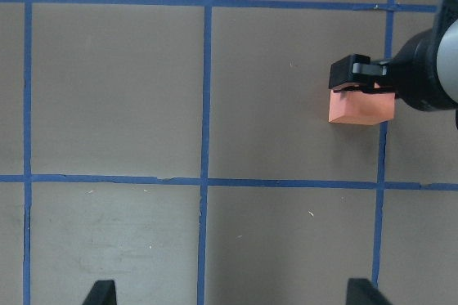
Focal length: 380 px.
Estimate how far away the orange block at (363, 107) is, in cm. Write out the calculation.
Real size ≈ 7.6 cm
Opposite edges: (330, 106), (394, 109)
Size in pixels = √((394 - 330)² + (109 - 106)²) = 64 px
Depth = focal length × real size / size in pixels = 380 × 7.6 / 64 = 45.1 cm
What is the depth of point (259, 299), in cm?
52.9
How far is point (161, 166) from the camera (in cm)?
51.8
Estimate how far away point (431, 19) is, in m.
0.51
